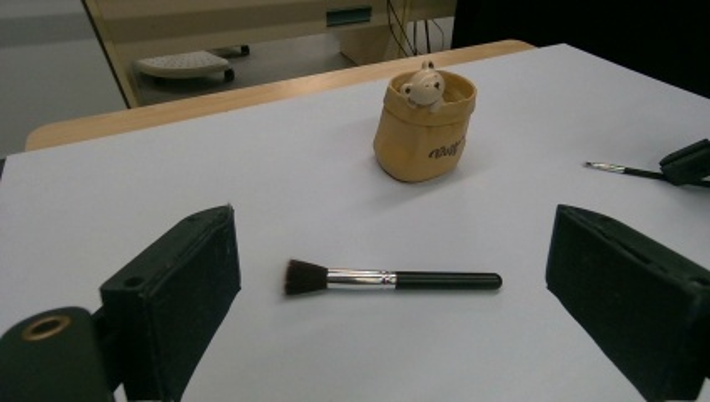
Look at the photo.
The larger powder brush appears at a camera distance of 243 mm.
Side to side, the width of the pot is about 76 mm.
